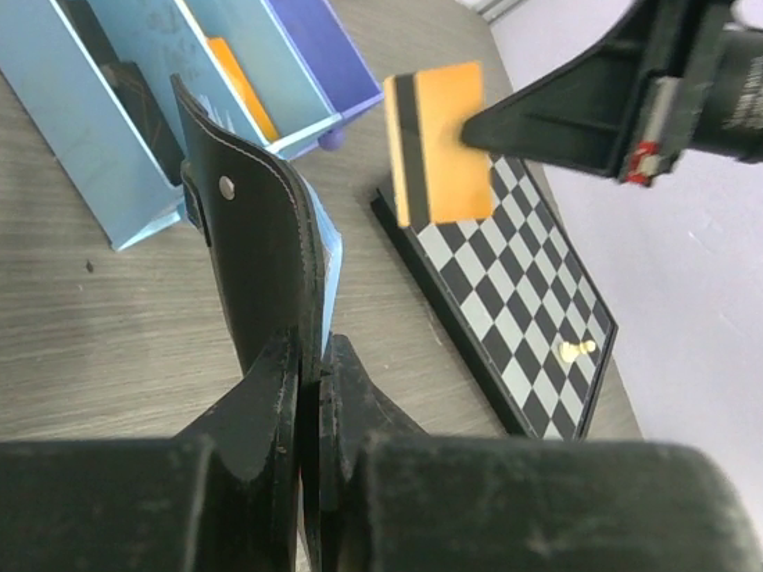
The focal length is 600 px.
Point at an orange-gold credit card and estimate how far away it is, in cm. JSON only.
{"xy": [433, 97], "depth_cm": 32.4}
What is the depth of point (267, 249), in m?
0.143
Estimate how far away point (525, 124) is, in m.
0.310
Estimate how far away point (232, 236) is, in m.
0.152
